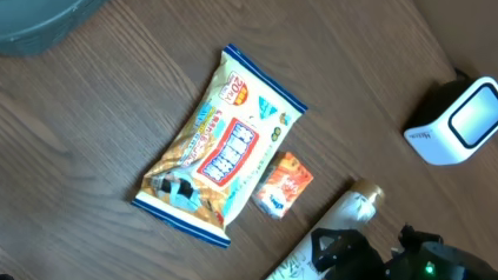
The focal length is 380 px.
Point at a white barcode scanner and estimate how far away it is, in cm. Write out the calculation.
Position in the image: (462, 113)
Edge pixels: (434, 92), (481, 144)
Size in pixels = sqrt((481 - 434)^2 + (144 - 92)^2) = 70 px
Physical size: about 10.5 cm
Depth = focal length * physical size / size in pixels = 380 * 10.5 / 70 = 57.0 cm
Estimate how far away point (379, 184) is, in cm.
58.9
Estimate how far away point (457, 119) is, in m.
0.55
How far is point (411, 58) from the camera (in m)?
0.60
